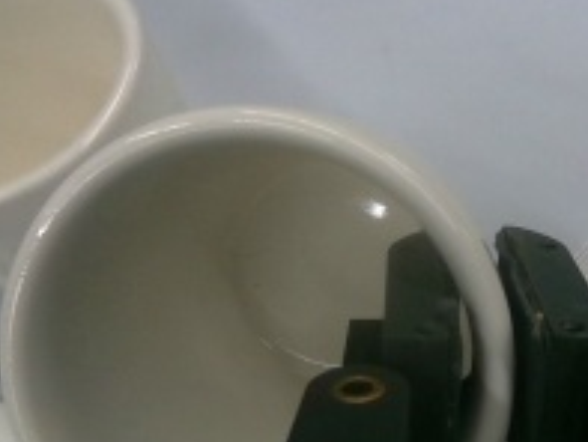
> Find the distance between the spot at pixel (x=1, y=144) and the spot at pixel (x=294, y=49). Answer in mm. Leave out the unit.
91
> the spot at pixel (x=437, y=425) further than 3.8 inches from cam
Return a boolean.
false
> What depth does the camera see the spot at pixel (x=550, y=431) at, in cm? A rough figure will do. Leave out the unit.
7
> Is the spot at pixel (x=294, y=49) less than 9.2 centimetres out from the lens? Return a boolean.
false
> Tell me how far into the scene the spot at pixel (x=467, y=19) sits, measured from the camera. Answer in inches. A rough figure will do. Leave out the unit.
8
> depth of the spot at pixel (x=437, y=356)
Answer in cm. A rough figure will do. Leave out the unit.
7
